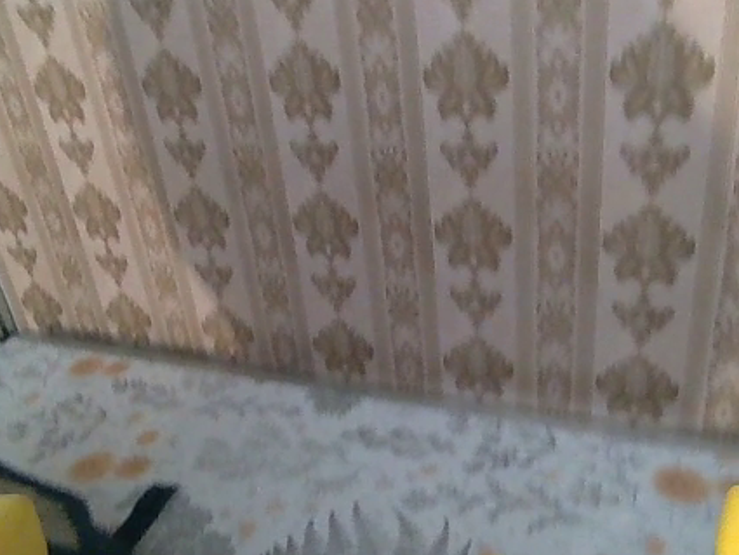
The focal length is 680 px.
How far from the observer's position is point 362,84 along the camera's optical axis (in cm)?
56.1

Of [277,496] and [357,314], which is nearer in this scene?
[277,496]

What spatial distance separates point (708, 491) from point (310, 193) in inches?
16.16

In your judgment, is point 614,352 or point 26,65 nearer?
point 614,352

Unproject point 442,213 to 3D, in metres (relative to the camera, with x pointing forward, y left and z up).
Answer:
(0.588, -0.063, 0.056)

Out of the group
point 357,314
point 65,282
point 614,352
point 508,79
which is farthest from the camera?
point 65,282

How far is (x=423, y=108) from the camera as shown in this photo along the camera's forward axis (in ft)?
1.806

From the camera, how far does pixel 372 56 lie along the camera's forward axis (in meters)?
0.546

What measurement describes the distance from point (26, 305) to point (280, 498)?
508 mm

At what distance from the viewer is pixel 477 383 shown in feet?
2.157

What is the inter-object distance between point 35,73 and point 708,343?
68.7 cm

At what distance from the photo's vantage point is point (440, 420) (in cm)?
62.3

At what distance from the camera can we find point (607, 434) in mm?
582

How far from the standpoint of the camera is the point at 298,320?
2.327 feet

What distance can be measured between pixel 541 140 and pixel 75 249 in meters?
0.549

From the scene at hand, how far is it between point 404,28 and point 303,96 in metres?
0.110

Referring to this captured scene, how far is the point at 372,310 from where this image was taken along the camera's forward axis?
26.17 inches

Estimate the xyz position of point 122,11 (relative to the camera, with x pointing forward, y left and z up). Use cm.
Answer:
(61.6, 22.7, 24.4)

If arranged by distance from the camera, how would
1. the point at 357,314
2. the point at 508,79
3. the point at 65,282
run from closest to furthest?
the point at 508,79 → the point at 357,314 → the point at 65,282

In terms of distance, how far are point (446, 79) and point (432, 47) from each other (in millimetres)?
26

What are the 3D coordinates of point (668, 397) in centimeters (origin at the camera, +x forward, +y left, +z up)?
(58.7, -25.9, -10.4)

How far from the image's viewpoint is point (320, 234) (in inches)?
25.49
